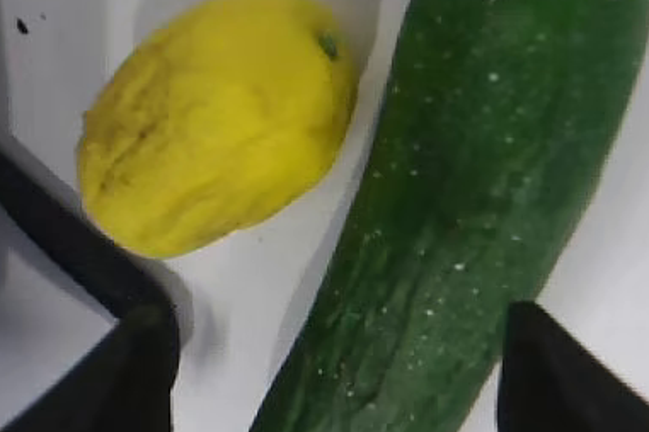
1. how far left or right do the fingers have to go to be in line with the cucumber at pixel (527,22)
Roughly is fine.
It's 4 cm to the right.
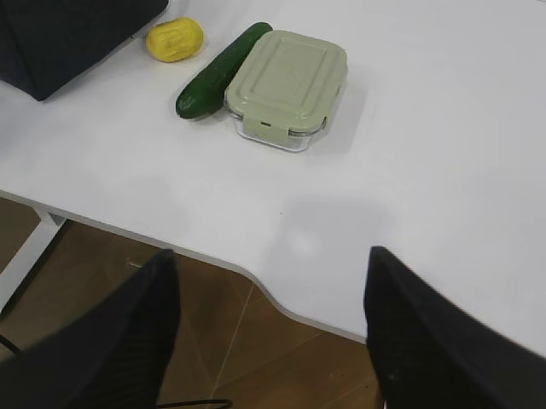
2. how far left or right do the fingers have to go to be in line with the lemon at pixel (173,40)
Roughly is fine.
It's 11 cm to the left.
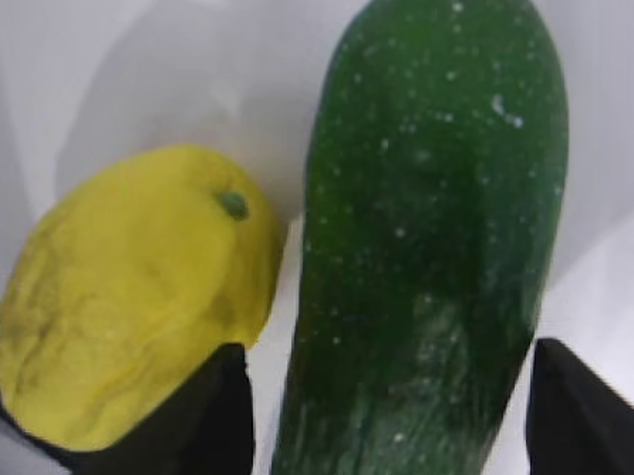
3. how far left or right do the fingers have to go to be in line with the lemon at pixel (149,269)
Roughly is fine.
It's 4 cm to the left.
